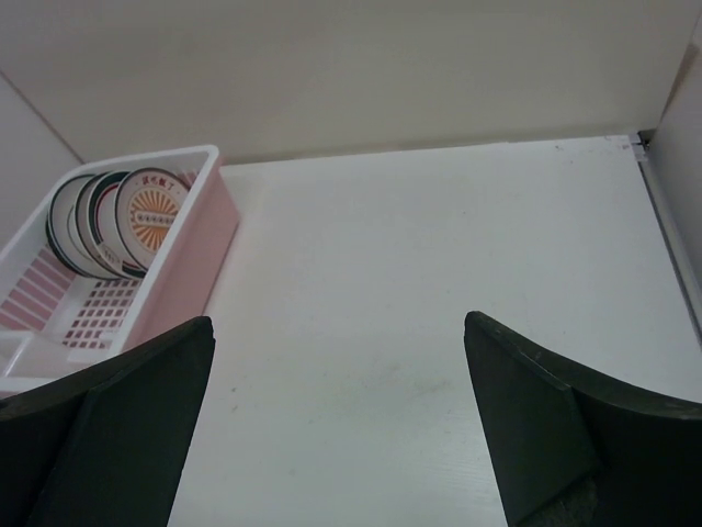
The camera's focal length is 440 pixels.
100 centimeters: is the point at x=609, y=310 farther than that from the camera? no
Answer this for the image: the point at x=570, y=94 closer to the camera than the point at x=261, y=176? yes
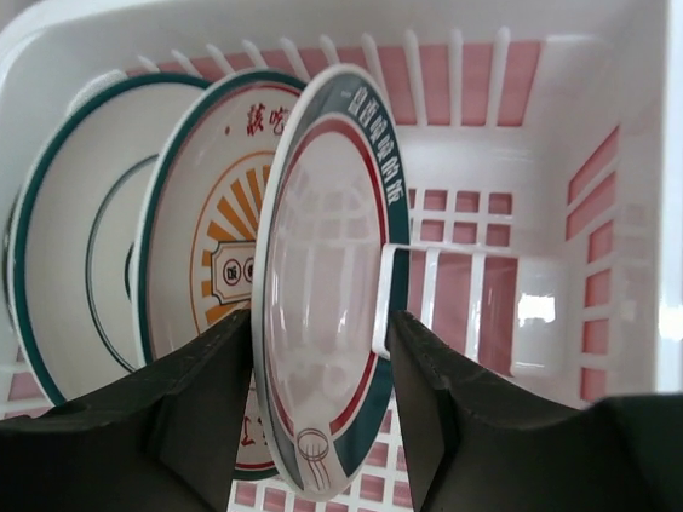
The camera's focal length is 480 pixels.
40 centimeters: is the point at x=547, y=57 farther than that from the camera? no
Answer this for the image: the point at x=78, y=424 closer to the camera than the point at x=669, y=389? yes
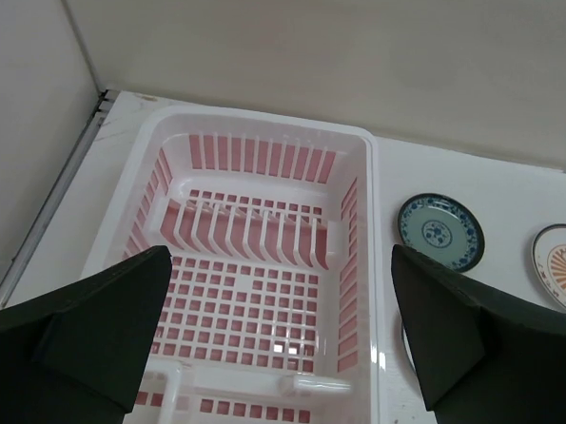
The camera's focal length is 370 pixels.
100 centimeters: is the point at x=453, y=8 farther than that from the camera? no
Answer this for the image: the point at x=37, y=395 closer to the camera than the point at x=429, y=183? yes
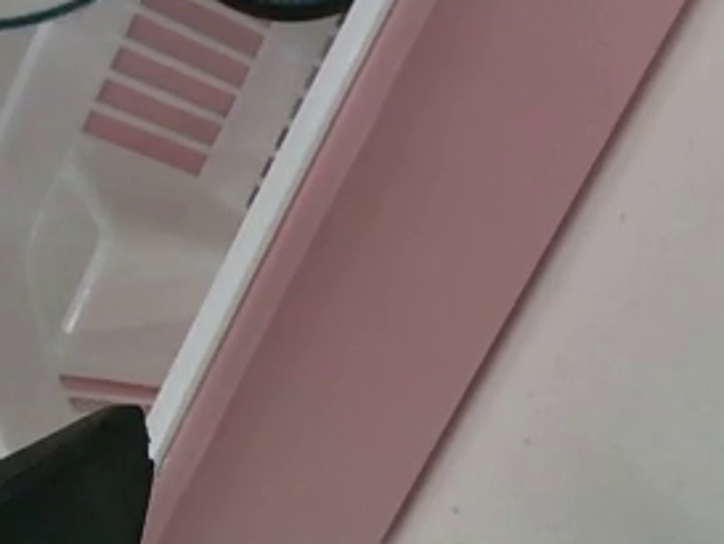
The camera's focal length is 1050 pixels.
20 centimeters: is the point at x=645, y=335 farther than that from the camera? yes
